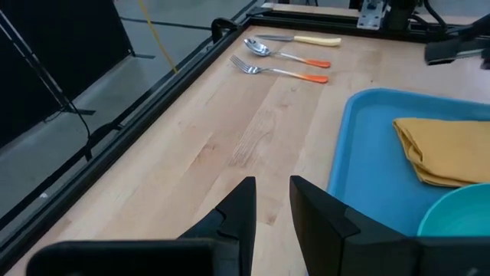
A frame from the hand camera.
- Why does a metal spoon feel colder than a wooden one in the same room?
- Metal conducts heat away from your skin faster than wood does.
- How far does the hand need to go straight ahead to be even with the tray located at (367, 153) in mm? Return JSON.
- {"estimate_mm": 230}
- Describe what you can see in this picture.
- I see a wooden table with a knife, a spoon and a fork near its far edge, a blue tray holding a folded yellow-brown cloth and a teal dish on the right, and dark gripper fingers at the bottom.
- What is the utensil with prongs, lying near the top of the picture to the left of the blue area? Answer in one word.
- Fork
